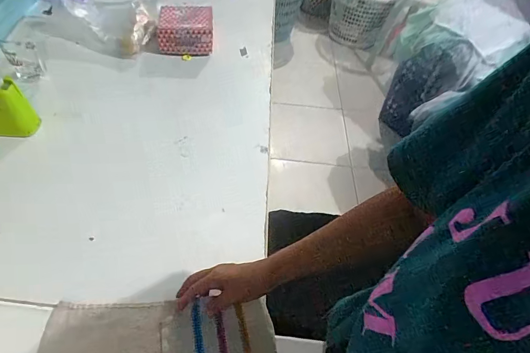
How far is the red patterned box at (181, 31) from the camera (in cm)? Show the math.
Endpoints: (156, 31), (213, 31)
Physical size ≈ 14.3 cm
Size in the image = 213 − 156 = 57 px
Focal length ≈ 350 px
Distance = focal length × physical size ÷ size in the image = 350 × 14.3 ÷ 57 = 87.8 cm
